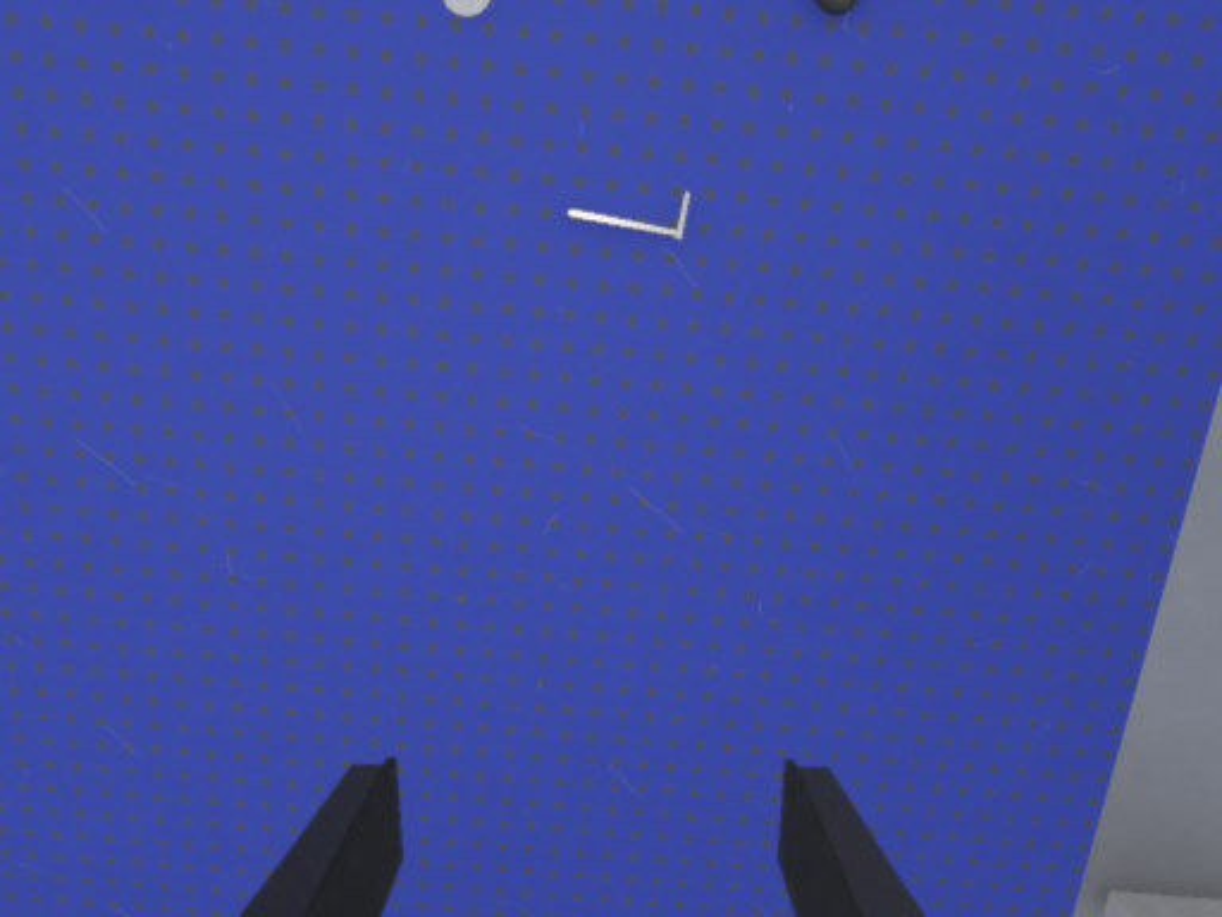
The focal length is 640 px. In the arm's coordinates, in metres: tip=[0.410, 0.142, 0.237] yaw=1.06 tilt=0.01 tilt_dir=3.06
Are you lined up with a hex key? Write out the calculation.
Hex key: pixel (638, 225)
Where the gripper would land: (606, 440)
Gap right in the image ~ 0.015 m
Gap up in the image ~ 0.107 m
Image right, in the arm's axes = (cos(yaw), sin(yaw)) = (cos(1.06), sin(1.06)) = (0.489, 0.872)
Image up, in the arm's axes = (-sin(yaw), cos(yaw)) = (-0.872, 0.489)
Move = gap right * image right + gap up * image up = 0.015 * (0.489, 0.872) + 0.107 * (-0.872, 0.489) = (-0.086, 0.065) m
Target = tip + move = (0.410, 0.142) + (-0.086, 0.065) = (0.324, 0.207) m
Distance to move = sqrt((-0.086)**2 + 0.065**2) = 0.108 m
Lined up (within 0.02 m)? 0.108 >= 0.02, so no
